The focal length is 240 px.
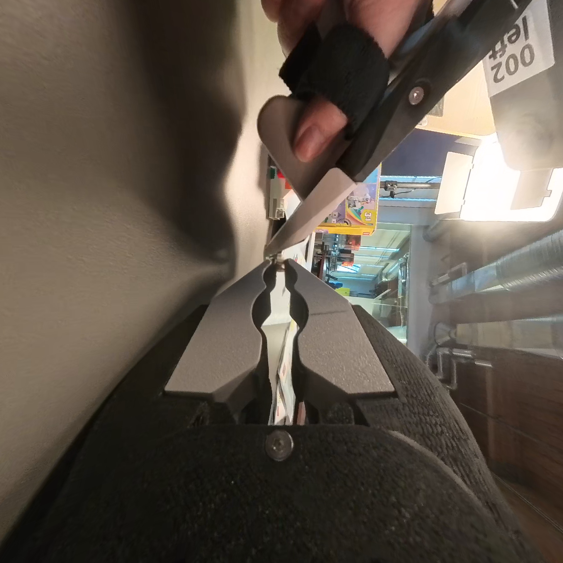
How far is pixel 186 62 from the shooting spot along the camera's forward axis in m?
0.085

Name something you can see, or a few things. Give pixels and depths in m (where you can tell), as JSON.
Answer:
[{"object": "white plate", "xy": [276, 261]}, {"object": "yellow set box", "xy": [359, 210], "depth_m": 0.535}]

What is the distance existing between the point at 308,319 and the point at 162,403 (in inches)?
2.06

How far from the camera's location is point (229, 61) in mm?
115

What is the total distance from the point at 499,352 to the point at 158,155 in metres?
4.568

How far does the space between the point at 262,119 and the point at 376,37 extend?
54mm

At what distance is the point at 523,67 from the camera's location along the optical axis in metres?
0.117

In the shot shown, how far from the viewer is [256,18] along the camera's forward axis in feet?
0.459

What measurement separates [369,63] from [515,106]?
102 millimetres

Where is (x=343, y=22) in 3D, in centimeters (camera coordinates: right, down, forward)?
(2.6, -10.7, 9.8)

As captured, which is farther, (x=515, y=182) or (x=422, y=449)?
(x=515, y=182)

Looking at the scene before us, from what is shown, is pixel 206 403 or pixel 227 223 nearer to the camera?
pixel 206 403

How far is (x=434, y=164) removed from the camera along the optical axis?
2.041 m

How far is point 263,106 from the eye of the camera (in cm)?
11.6

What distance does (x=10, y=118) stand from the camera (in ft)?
0.138

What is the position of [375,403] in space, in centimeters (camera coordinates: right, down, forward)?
(2.5, 3.2, 6.2)

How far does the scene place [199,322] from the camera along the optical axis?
87 mm

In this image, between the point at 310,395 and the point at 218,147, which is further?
the point at 218,147
